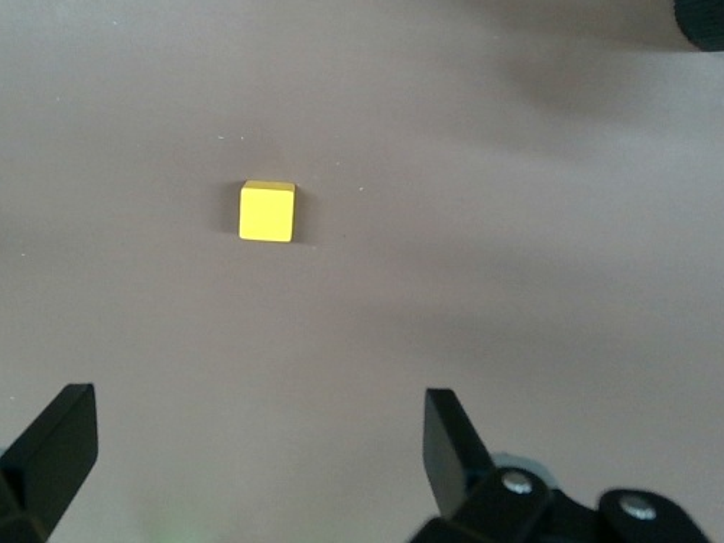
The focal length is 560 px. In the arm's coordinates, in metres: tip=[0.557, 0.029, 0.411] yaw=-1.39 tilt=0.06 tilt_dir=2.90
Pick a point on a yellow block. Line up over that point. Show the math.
Yellow block: at (268, 202)
Going straight down, the gripper lands at: (296, 196)
Offset right in the image: about -0.026 m
Offset up in the image: about -0.005 m
Image right, in the arm's axes = (cos(yaw), sin(yaw)) = (cos(-1.39), sin(-1.39)) = (0.180, -0.984)
Image up, in the arm's axes = (-sin(yaw), cos(yaw)) = (0.984, 0.180)
Move = offset right * image right + offset up * image up = -0.026 * (0.180, -0.984) + (-0.005) * (0.984, 0.180) = (-0.010, 0.025) m
Target = tip + move = (0.557, 0.029) + (-0.010, 0.025) = (0.547, 0.054) m
Distance to move = sqrt((-0.010)^2 + 0.025^2) = 0.027 m
Lined up before moving (within 0.02 m)? 0.027 >= 0.02, so no
